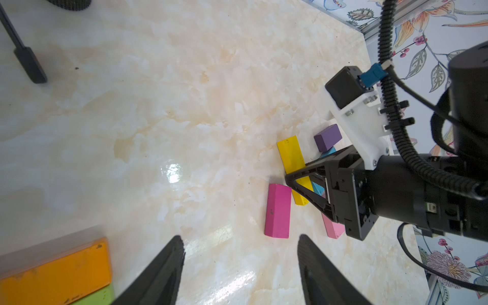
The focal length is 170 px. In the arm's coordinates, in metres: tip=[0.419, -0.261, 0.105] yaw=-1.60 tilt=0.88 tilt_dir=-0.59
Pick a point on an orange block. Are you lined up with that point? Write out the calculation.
Orange block: pixel (55, 266)
Spot straight below the gripper: (192, 222)
Error right in the image ~ -0.091 m
Error up in the image ~ -0.017 m
Image right, in the arm's axes = (cos(yaw), sin(yaw)) = (cos(-1.60), sin(-1.60)) = (-0.029, -1.000)
Image up, in the arm's axes = (-sin(yaw), cos(yaw)) = (1.000, -0.029)
Move = error right * image right + error up * image up = -0.091 * (-0.029, -1.000) + (-0.017) * (1.000, -0.029) = (-0.014, 0.091) m
Target = tip + move = (0.419, -0.261) + (-0.014, 0.091) = (0.405, -0.170) m
Length of the move = sqrt((-0.014)**2 + 0.091**2) = 0.092 m
Lined up (within 0.02 m)? 0.092 >= 0.02, so no
